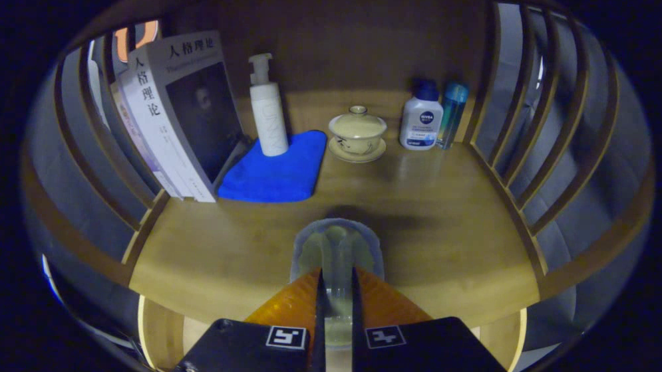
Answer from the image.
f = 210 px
Operator: Distance of the blue cloth at pixel [274, 175] from the lens?
Robot: The depth is 11.2 inches.
Operator: What's the distance to the slim blue bottle at pixel [453, 113] from the camera position?
Robot: The camera is 11.4 inches from the slim blue bottle at pixel [453, 113].
Operator: Find the distance between pixel [471, 222] and the camera.
Robot: Maybe 8.5 inches.
